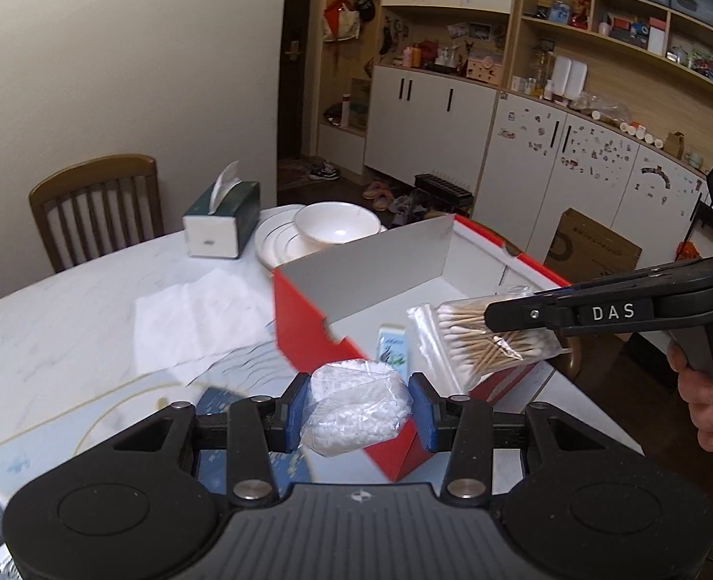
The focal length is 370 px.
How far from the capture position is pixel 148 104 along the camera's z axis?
91.3cm

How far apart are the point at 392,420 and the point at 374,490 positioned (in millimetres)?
73

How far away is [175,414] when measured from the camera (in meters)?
0.088

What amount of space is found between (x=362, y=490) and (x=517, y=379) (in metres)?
0.366

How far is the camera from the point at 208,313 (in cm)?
43.9

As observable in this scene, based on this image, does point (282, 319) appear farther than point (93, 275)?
No

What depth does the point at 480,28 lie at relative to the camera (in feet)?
6.071

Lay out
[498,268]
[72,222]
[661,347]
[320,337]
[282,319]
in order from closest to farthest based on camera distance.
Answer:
[320,337] → [282,319] → [498,268] → [72,222] → [661,347]

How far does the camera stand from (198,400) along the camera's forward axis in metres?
0.341

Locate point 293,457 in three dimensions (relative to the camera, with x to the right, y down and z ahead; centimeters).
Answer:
(-5.8, 15.2, 30.5)

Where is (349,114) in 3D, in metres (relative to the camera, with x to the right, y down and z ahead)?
(-0.061, -1.405, 2.701)

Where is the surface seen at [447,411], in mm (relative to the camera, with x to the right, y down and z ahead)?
(27, 36, 103)

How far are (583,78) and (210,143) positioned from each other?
75.44 inches

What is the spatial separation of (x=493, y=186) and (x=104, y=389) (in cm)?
205.7

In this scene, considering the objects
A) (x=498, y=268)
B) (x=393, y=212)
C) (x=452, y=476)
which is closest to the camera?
(x=452, y=476)

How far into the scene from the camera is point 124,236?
1036 mm

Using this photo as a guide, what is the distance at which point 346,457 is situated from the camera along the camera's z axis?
31.2 cm

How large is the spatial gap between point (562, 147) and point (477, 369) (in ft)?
5.917

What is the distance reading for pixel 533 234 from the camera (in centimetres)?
185.0

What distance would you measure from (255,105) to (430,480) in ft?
4.236

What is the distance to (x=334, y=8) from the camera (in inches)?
90.57

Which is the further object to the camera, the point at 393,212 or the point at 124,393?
the point at 393,212

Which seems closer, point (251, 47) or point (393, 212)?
point (251, 47)
